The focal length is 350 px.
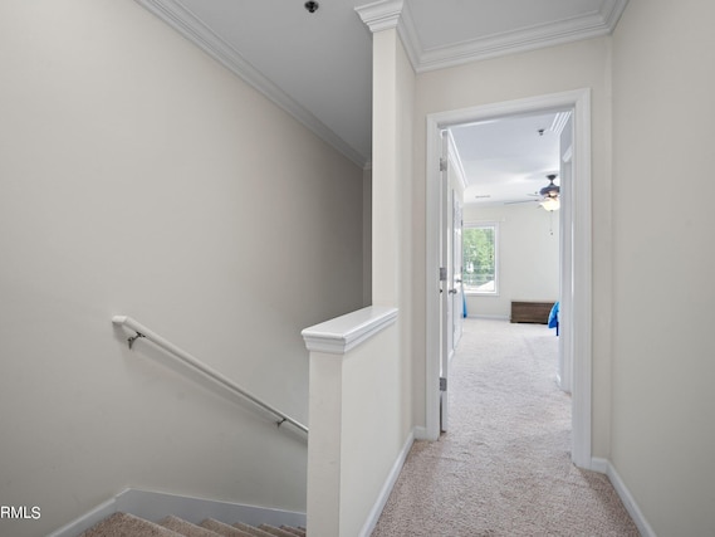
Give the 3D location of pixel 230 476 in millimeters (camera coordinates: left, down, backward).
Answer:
(830, 1349, -2274)

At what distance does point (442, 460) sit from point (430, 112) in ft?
6.87

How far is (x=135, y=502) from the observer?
5.34 ft

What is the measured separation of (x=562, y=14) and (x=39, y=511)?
3.27 metres

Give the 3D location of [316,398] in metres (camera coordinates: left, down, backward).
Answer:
(0.14, 0.42, -1.16)

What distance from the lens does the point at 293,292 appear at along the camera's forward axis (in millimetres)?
3080

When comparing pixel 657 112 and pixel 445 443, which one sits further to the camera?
pixel 445 443

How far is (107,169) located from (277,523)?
254cm

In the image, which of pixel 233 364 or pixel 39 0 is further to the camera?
pixel 233 364

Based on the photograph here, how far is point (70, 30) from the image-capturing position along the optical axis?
141 centimetres

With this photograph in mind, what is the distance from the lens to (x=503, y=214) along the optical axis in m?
8.04

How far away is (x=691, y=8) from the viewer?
1178 millimetres

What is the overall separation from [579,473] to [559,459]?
0.14 meters

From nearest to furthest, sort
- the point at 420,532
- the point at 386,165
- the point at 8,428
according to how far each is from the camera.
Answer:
the point at 8,428 < the point at 420,532 < the point at 386,165

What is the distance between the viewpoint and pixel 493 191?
22.3 feet

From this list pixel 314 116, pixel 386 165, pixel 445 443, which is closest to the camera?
pixel 386 165

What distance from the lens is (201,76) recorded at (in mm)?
2083

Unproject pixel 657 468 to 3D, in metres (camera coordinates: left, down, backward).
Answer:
(-1.12, 0.74, -1.37)

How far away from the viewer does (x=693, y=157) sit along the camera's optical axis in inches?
46.1

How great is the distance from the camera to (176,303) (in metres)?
1.91

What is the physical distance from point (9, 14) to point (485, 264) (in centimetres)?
818

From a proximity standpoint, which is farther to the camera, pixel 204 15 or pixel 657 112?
pixel 204 15

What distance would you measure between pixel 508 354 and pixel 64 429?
464cm
